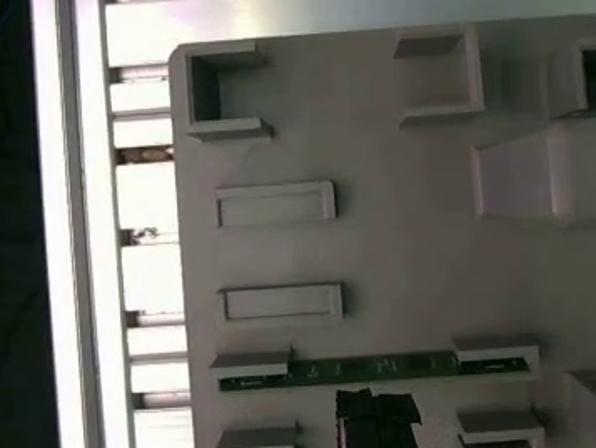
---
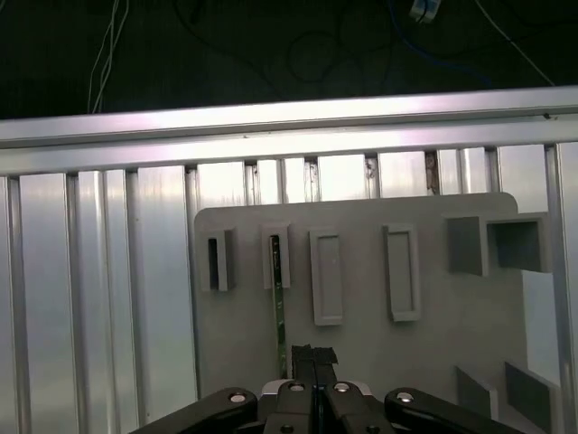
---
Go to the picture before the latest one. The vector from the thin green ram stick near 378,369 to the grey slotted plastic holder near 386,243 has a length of 58 mm.
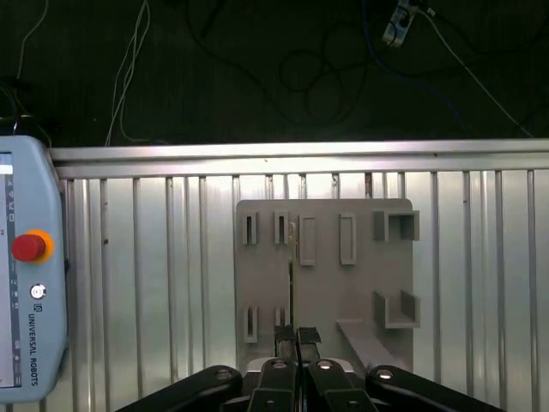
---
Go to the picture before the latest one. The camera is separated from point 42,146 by 237 mm.
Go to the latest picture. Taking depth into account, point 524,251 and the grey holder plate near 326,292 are 247 mm apart.
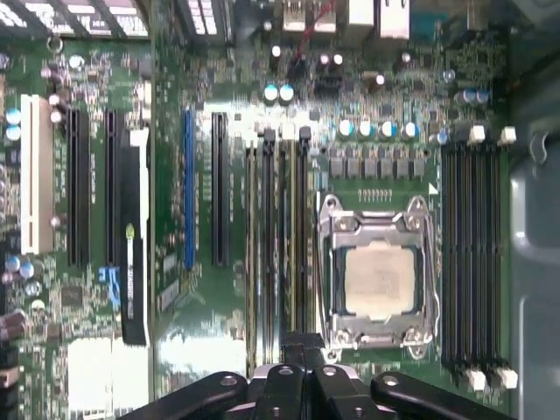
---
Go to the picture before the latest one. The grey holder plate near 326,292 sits 400 mm from the camera.
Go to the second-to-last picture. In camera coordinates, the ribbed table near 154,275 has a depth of 405 mm.
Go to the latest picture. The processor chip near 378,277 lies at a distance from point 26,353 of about 211 mm.
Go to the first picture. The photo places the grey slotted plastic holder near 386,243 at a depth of 313 mm.
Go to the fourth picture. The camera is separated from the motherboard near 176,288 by 175 mm.
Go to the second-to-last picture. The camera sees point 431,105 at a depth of 1239 mm.
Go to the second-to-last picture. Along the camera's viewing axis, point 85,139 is 1227 mm out.
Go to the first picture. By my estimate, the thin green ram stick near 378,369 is 310 mm from the camera.
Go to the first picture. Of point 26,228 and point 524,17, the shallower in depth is point 524,17.
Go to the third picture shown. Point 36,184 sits 372 mm from the camera.
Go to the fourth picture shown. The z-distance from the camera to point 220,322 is 208 mm.
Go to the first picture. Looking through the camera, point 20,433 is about 1202 mm away.
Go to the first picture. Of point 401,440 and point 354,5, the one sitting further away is point 354,5.
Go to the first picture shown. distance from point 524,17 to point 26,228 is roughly 1054 mm
